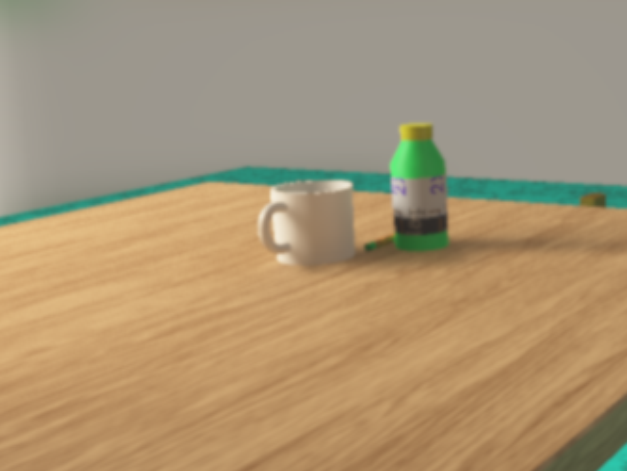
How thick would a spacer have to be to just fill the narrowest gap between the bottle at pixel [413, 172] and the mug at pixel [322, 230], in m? 0.04
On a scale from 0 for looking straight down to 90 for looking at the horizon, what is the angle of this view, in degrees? 78
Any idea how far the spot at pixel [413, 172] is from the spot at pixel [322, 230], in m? 0.10
